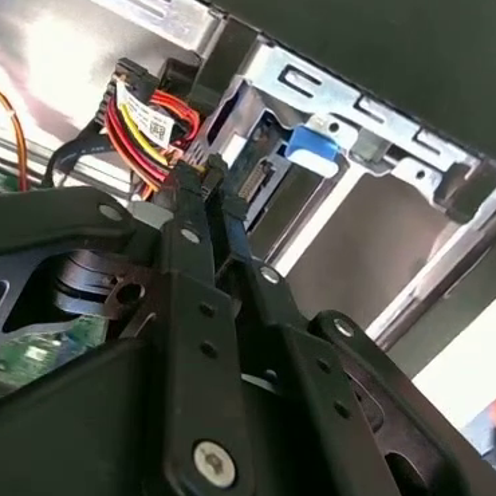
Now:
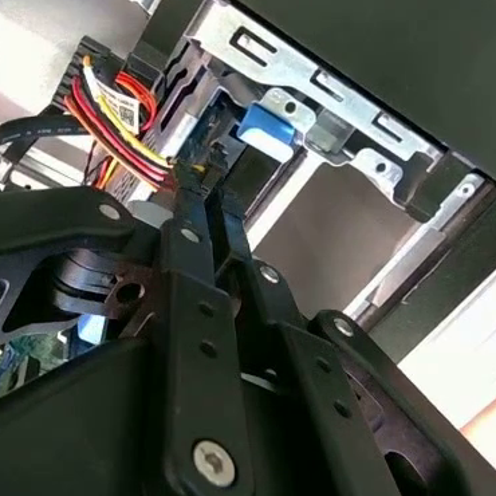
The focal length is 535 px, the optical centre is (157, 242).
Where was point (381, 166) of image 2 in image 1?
[420, 174]
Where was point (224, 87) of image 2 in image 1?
[270, 109]
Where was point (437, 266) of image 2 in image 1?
[477, 263]
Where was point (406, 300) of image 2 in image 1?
[449, 294]
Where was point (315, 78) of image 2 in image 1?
[358, 104]
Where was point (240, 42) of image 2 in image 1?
[287, 78]
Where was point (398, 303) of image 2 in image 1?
[441, 297]
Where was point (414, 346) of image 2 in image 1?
[456, 335]
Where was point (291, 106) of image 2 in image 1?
[335, 126]
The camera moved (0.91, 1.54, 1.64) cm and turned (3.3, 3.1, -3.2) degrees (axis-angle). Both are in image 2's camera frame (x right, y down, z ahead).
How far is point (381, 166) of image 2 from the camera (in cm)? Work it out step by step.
Same point in image 1: (420, 174)
Lens distortion: small
Corrected for the turn = (420, 174) rotated by (-3.3, -3.1, 3.2) degrees = (386, 220)
Shift in y = 220 - 166 = 54 px
Pixels from centre = 220 - 242 = -22 px
Depth = (focal length · move down - pixels from centre · move ahead) / shift = (535 · 1.54 - (-22) · 1.64) / 54 = (823.9 - (-36.08)) / 54 = 859.98 / 54 = 15.9 cm
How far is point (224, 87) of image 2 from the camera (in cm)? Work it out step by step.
Same point in image 1: (270, 109)
Lens distortion: small
Corrected for the turn = (270, 109) rotated by (-3.3, -3.1, 3.2) degrees = (245, 148)
Shift in y = 148 - 87 = 61 px
Pixels from centre = 148 - 242 = -94 px
Depth = (focal length · move down - pixels from centre · move ahead) / shift = (535 · 1.54 - (-94) · 1.64) / 61 = (823.9 - (-154.16)) / 61 = 978.06 / 61 = 16.0 cm
